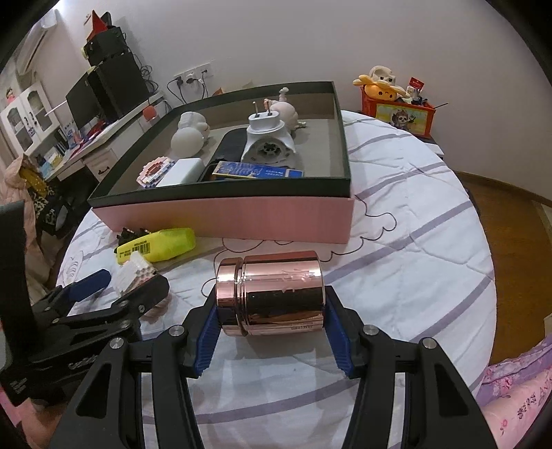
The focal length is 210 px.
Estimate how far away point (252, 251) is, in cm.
16.6
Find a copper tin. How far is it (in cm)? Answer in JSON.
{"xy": [267, 293], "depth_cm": 10.0}
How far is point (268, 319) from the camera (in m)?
0.100
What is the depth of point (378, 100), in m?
0.669
